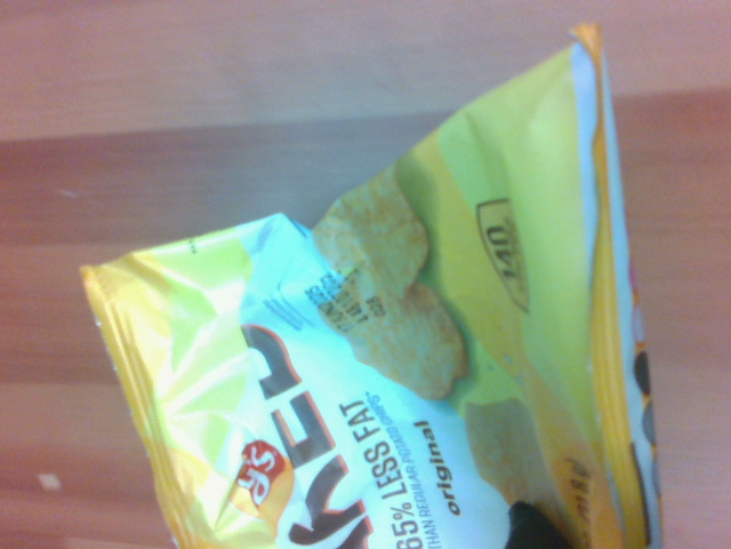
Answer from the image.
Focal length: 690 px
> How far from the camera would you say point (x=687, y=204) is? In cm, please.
24.6 cm
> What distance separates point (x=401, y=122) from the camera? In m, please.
0.263 m
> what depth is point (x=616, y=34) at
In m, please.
0.242 m
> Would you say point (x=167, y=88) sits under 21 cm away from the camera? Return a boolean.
false
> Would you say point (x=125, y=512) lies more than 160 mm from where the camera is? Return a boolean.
true
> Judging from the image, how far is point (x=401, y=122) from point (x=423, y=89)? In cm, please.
1.4 cm
